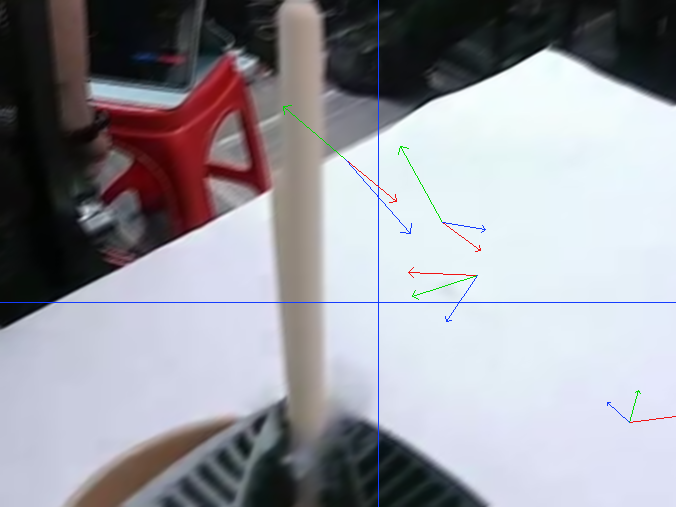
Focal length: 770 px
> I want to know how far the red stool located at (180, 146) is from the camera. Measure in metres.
Looking through the camera, the red stool located at (180, 146) is about 1.259 m away.
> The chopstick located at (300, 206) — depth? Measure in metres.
The chopstick located at (300, 206) lies at roughly 0.125 m from the camera.
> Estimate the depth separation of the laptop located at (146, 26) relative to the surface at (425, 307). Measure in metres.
The laptop located at (146, 26) sits deeper in the scene than the surface at (425, 307), by 0.811 m.
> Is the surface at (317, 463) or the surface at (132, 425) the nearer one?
Of the surface at (317, 463) and the surface at (132, 425), the shallower in depth is the surface at (317, 463).
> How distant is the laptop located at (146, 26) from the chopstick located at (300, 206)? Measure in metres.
In the real scene, the chopstick located at (300, 206) and the laptop located at (146, 26) are separated by 1.251 m, point to point.
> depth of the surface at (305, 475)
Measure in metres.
The distance from the camera to the surface at (305, 475) is 0.127 m.
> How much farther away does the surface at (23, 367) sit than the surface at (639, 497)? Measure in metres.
The difference in camera distance, the surface at (23, 367) minus the surface at (639, 497), is 0.080 m.
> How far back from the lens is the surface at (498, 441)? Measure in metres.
Looking through the camera, the surface at (498, 441) is about 0.396 m away.
